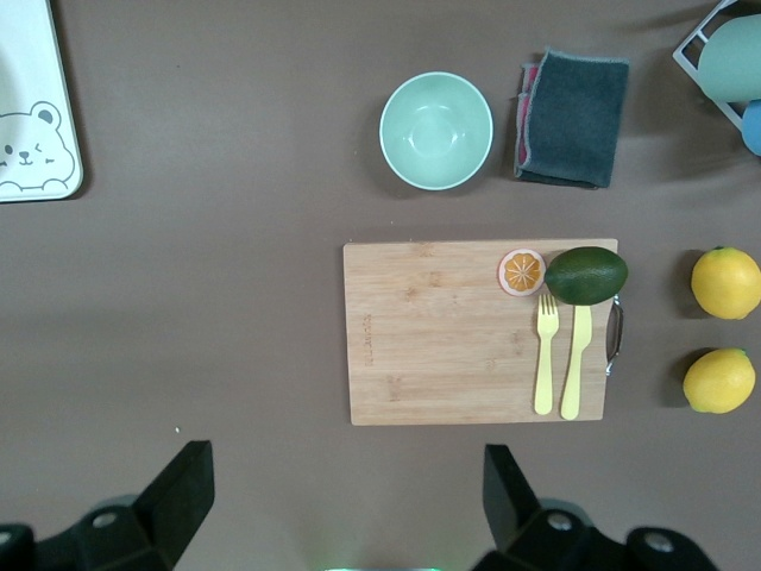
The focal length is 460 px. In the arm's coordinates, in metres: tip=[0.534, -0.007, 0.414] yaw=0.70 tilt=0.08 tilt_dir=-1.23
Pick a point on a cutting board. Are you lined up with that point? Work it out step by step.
Cutting board: at (465, 338)
Going straight down, the gripper lands at: (380, 274)
Error right in the image: about 0.105 m
Error up in the image: about -0.080 m
Image right, in the arm's axes = (cos(yaw), sin(yaw)) = (cos(0.70), sin(0.70)) = (0.765, 0.644)
Image up, in the arm's axes = (-sin(yaw), cos(yaw)) = (-0.644, 0.765)
Move = error right * image right + error up * image up = 0.105 * (0.765, 0.644) + (-0.080) * (-0.644, 0.765) = (0.132, 0.006) m
New position = tip + move = (0.534, -0.007) + (0.132, 0.006) = (0.666, -0.001) m
Distance to move = sqrt(0.132^2 + 0.006^2) = 0.132 m
Lined up (within 0.02 m)? 0.132 >= 0.02, so no
